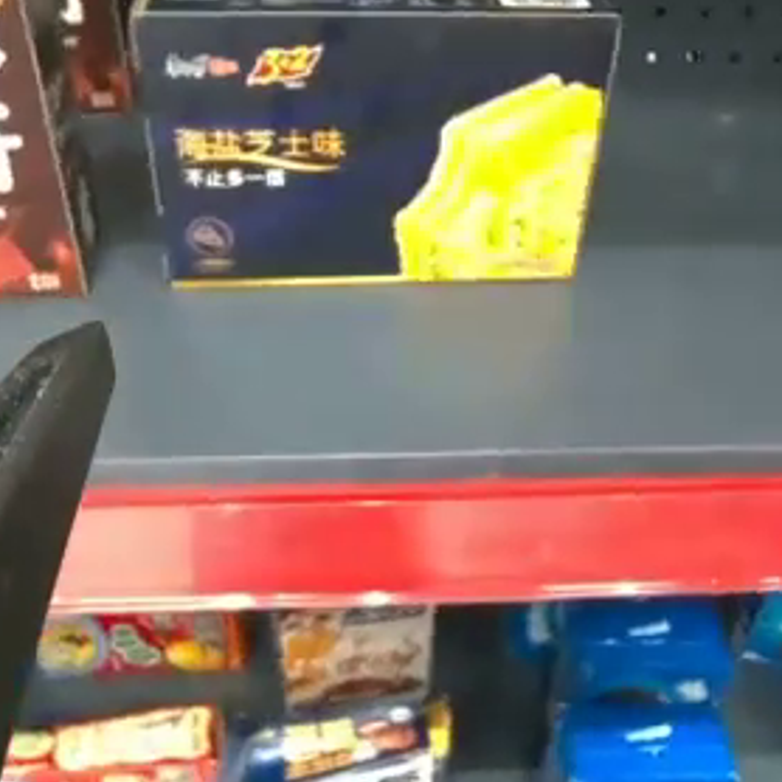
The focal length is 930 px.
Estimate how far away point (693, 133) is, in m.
0.469
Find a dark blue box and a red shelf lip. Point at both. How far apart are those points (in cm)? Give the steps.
Dark blue box: pixel (375, 133), depth ≈ 31.8 cm
Red shelf lip: pixel (398, 527), depth ≈ 28.8 cm
Offset in the image plane ≈ 13.1 cm
Depth offset = 31.8 − 28.8 = 3.0 cm
Straight-line distance = √(offset in the image plane² + depth offset²) = √(13.1² + 3.0²) = 13.4 cm
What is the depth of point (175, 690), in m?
0.653
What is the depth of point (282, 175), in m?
0.324
